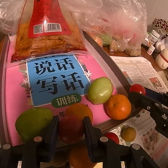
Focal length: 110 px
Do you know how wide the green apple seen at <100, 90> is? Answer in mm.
48 mm
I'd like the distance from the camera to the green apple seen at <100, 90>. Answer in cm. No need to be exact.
16 cm
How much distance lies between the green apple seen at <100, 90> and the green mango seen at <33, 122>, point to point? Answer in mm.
103 mm
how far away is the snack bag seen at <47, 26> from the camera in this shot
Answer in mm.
183 mm
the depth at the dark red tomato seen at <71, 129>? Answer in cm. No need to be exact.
10 cm
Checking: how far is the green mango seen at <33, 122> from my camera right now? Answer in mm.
109 mm
